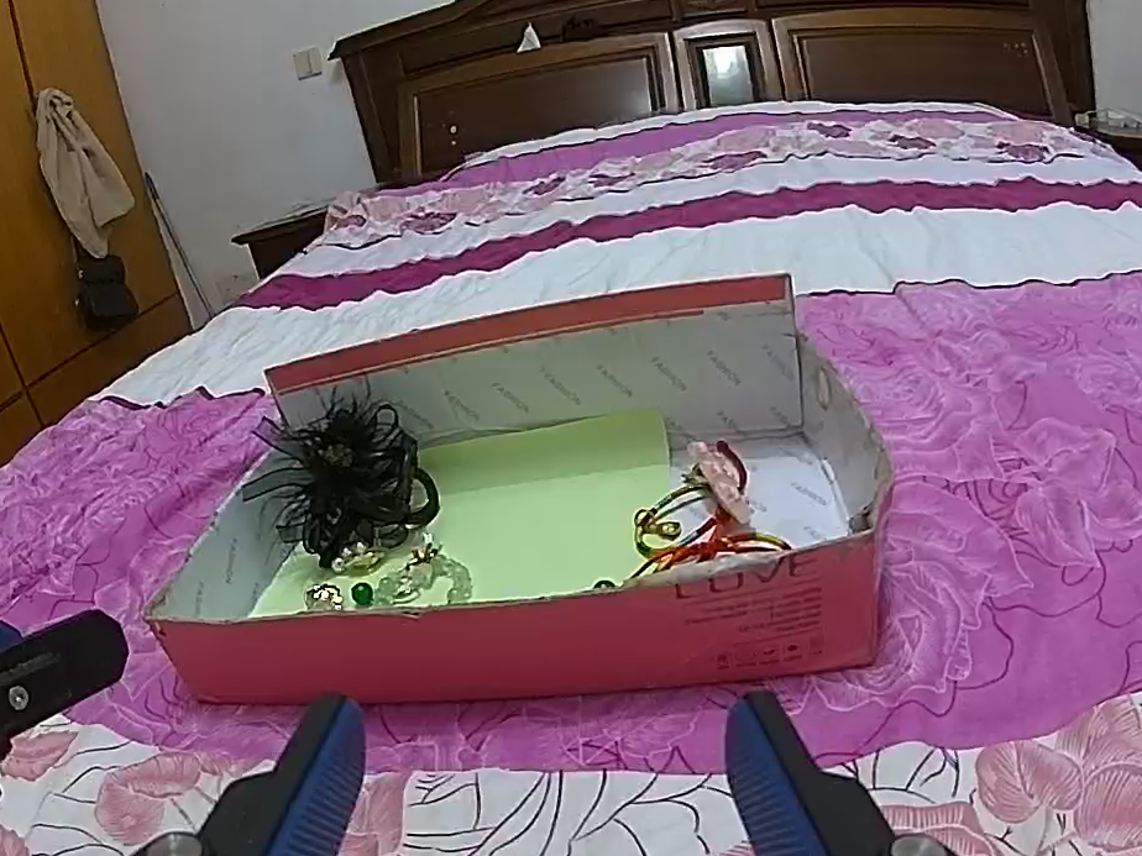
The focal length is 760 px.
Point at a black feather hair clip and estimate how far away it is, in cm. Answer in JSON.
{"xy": [350, 478], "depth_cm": 35.2}
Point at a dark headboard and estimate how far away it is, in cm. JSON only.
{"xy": [665, 16], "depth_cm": 158.3}
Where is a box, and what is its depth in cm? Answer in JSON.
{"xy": [721, 356], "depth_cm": 33.9}
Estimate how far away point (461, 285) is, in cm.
75.6
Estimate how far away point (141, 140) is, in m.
2.072
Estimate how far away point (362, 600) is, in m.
0.322
